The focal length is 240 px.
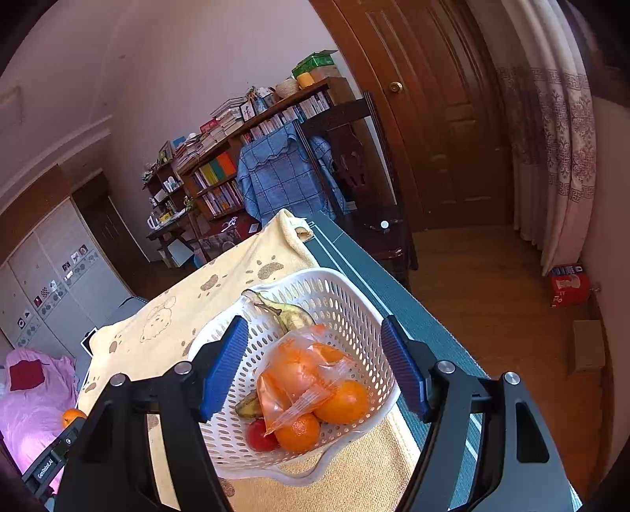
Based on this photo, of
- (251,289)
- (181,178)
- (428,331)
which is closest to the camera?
(428,331)

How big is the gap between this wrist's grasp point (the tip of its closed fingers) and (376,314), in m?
0.050

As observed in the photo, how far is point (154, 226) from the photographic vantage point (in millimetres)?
2308

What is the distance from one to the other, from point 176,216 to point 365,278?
7.315ft

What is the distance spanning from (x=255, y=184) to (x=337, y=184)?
0.496 metres

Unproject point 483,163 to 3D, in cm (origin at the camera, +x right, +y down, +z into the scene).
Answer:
(97.1, -53.8, 104.7)

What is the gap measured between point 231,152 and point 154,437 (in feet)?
5.952

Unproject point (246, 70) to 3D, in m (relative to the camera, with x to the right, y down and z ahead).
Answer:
(-0.457, -1.304, 1.266)

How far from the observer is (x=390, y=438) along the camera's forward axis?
0.137 m

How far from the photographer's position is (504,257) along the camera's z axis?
0.987 metres

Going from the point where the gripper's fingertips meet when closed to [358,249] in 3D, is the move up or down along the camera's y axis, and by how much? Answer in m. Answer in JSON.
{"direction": "up", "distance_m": 0.051}

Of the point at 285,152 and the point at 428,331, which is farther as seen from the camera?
the point at 285,152

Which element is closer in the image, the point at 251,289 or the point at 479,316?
the point at 251,289

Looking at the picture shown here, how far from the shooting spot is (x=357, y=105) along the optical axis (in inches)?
35.10

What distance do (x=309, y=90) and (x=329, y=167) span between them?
0.441m

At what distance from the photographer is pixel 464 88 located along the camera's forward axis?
0.843 m

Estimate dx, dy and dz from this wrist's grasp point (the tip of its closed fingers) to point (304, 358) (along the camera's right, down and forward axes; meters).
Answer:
(-0.006, 0.026, 0.014)

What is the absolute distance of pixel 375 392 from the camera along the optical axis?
16.8 centimetres

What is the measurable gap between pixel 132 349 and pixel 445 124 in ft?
5.203

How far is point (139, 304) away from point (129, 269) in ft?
10.215

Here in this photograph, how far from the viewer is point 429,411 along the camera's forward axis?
58mm

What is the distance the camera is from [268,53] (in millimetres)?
1135

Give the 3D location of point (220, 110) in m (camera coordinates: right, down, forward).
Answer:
(-0.611, -0.982, 1.314)

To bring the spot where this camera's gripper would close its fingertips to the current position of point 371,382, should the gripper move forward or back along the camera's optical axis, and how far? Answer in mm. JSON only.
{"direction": "forward", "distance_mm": 48}

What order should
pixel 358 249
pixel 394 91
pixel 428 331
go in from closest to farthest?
pixel 428 331 → pixel 358 249 → pixel 394 91

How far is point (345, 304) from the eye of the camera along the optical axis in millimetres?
209

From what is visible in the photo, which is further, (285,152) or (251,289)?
(285,152)
